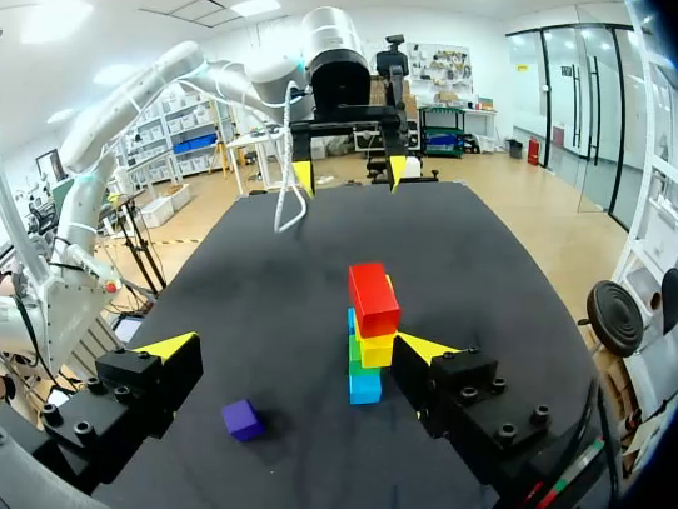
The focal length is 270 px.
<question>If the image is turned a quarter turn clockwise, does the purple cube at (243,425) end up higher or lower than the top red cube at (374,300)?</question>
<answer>higher</answer>
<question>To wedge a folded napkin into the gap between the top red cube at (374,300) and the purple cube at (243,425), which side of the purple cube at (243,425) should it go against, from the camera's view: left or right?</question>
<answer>right</answer>
